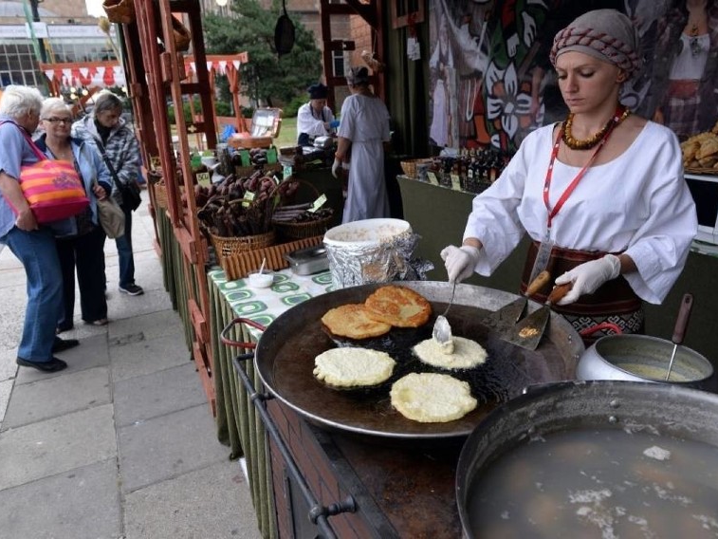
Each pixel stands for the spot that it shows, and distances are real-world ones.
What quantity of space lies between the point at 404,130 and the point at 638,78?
4.04 meters

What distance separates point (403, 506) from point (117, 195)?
5.09 metres

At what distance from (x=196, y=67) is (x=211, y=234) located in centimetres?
435

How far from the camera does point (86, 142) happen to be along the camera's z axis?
474cm

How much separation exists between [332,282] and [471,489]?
5.62 feet

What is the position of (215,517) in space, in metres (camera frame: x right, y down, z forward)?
(-0.79, 1.36, 2.77)

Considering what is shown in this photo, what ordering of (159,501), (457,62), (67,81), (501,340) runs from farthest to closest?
1. (67,81)
2. (457,62)
3. (159,501)
4. (501,340)

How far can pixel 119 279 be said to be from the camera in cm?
642

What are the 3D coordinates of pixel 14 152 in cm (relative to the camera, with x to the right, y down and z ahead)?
(-246, -84, 363)

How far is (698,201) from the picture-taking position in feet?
9.30

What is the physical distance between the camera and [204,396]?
3895 mm

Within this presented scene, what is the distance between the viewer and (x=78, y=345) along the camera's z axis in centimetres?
476

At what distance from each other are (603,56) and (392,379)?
1.17 meters

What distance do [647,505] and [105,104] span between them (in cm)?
562

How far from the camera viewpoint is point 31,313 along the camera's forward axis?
412 centimetres

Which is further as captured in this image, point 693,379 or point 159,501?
point 159,501

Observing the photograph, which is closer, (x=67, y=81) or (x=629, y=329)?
(x=629, y=329)

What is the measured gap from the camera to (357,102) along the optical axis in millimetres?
6267

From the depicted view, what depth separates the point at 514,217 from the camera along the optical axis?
201cm

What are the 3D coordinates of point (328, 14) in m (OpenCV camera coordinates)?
(-0.45, -3.77, 7.43)

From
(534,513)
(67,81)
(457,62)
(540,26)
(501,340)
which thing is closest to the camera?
(534,513)

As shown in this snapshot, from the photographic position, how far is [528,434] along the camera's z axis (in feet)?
3.18

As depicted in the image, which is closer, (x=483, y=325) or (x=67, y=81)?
(x=483, y=325)
